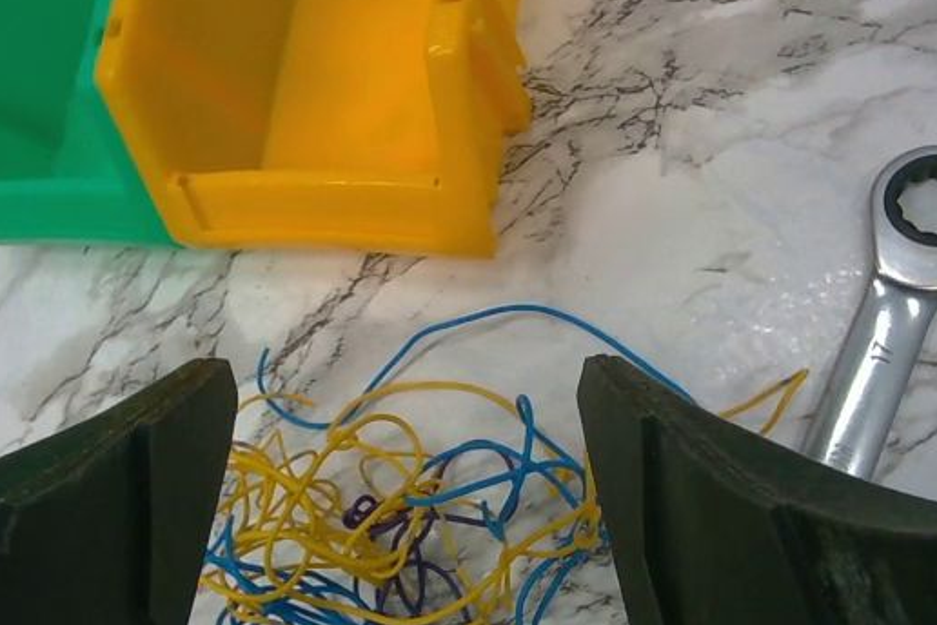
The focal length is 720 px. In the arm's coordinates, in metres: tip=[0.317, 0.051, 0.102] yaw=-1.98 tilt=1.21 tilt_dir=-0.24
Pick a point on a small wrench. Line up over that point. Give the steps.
Small wrench: at (919, 264)
Going straight down, the gripper lands at: (523, 418)
Gap right in the picture ≈ 0.112 m
Gap up in the picture ≈ 0.032 m
Picture right, in the arm's axes = (cos(yaw), sin(yaw)) = (cos(-1.98), sin(-1.98)) = (-0.398, -0.917)
Picture up, in the arm's axes = (-sin(yaw), cos(yaw)) = (0.917, -0.398)
Move = gap right × picture right + gap up × picture up = 0.112 × (-0.398, -0.917) + 0.032 × (0.917, -0.398) = (-0.015, -0.115) m
New position = tip + move = (0.317, 0.051) + (-0.015, -0.115) = (0.302, -0.064) m
Distance to move = √((-0.015)² + (-0.115)²) = 0.116 m
Lined up before moving (within 0.02 m)? 0.116 ≥ 0.02, so no
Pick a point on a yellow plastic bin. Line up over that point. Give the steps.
Yellow plastic bin: at (309, 59)
Going straight down, the gripper lands at: (523, 418)
Gap right in the picture ≈ -0.079 m
Gap up in the picture ≈ 0.147 m
Picture right, in the arm's axes = (cos(yaw), sin(yaw)) = (cos(-1.98), sin(-1.98)) = (-0.398, -0.917)
Picture up, in the arm's axes = (-sin(yaw), cos(yaw)) = (0.917, -0.398)
Move = gap right × picture right + gap up × picture up = -0.079 × (-0.398, -0.917) + 0.147 × (0.917, -0.398) = (0.166, 0.014) m
New position = tip + move = (0.317, 0.051) + (0.166, 0.014) = (0.483, 0.065) m
Distance to move = √(0.166² + 0.014²) = 0.167 m
Lined up before moving (within 0.02 m)? 0.167 ≥ 0.02, so no
